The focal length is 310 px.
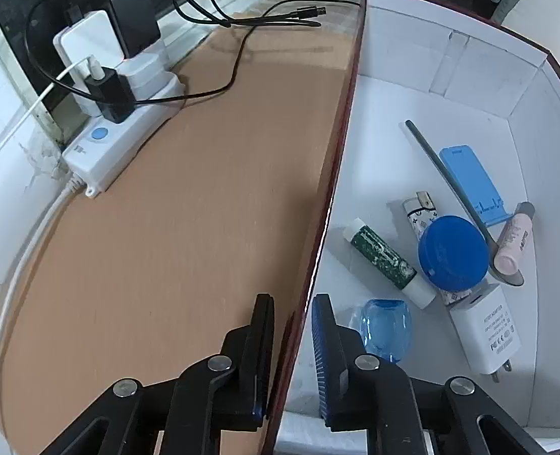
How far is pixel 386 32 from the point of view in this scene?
228 millimetres

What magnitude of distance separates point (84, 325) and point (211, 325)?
9.4 cm

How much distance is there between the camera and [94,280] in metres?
0.188

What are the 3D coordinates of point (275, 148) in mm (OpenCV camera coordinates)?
(-4, -61, 235)

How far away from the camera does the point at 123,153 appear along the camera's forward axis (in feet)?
0.723

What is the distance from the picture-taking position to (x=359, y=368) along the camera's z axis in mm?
75

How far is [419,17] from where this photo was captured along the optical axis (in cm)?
20.2

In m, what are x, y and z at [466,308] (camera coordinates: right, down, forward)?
(0.107, 0.047, 0.151)

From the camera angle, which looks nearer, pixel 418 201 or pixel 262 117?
pixel 418 201

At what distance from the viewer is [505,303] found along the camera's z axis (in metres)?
0.147

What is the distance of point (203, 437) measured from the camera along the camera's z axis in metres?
0.054

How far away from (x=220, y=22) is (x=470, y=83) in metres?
0.299

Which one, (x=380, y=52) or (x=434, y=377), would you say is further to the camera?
(x=380, y=52)

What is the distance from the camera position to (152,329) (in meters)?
0.174

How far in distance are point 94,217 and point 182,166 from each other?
0.082 metres

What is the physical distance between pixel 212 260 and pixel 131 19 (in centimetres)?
20.6

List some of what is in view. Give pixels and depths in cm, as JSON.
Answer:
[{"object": "blue phone stand", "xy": [473, 183], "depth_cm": 21.4}, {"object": "blue round lid", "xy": [453, 252], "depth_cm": 16.6}, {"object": "pink tube", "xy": [514, 237], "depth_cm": 18.1}, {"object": "green tube", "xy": [382, 252], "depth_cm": 17.9}, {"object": "white charger", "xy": [491, 330], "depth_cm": 14.2}]
